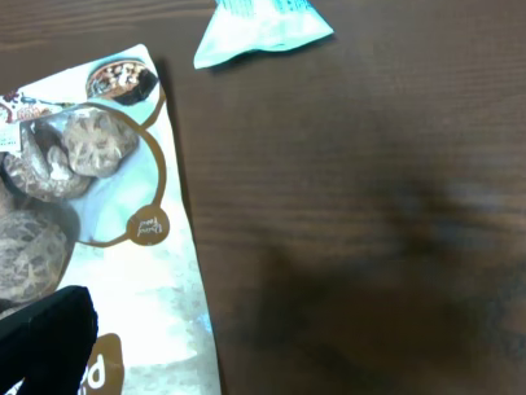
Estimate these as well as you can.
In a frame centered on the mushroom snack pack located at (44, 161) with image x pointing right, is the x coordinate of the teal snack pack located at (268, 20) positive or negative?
Positive.

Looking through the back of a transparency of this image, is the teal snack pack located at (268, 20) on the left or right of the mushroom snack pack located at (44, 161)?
Left.

